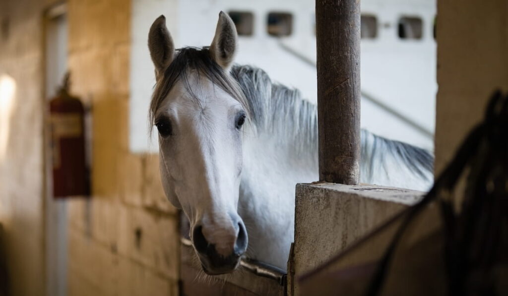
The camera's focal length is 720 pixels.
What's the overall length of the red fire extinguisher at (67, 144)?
1.9 ft
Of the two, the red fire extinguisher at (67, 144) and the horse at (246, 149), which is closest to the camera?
The horse
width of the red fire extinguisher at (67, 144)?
0.5 ft
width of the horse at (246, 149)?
1.6 ft
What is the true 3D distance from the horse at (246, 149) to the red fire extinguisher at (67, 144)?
5.2 ft
